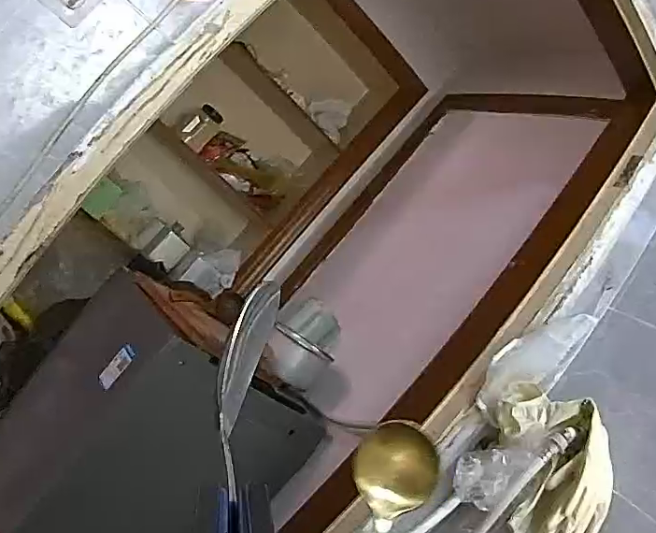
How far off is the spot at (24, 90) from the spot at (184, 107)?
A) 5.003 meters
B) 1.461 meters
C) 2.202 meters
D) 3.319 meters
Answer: B
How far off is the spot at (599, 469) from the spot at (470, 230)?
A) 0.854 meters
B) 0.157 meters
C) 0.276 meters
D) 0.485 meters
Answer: A
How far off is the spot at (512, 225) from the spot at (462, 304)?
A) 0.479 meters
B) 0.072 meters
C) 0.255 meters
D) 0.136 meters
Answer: C
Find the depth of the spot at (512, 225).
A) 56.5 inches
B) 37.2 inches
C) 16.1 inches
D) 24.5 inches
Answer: A
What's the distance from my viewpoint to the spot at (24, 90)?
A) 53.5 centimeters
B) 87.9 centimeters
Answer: A
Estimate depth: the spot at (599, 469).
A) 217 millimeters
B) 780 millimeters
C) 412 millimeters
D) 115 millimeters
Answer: B
